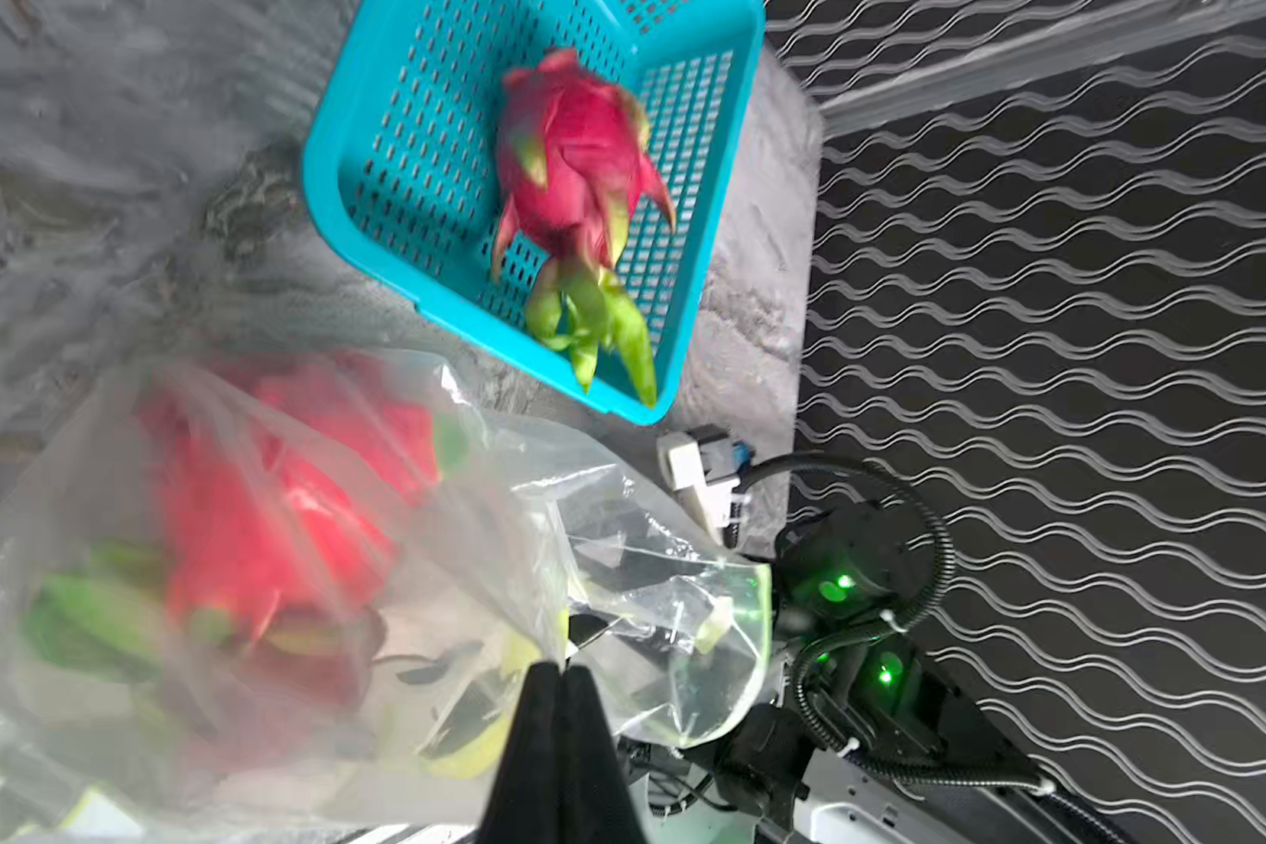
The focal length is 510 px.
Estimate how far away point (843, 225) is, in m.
0.791
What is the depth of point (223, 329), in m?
0.267
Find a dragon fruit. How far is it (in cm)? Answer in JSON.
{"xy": [576, 172], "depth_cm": 30.6}
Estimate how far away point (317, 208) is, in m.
0.199
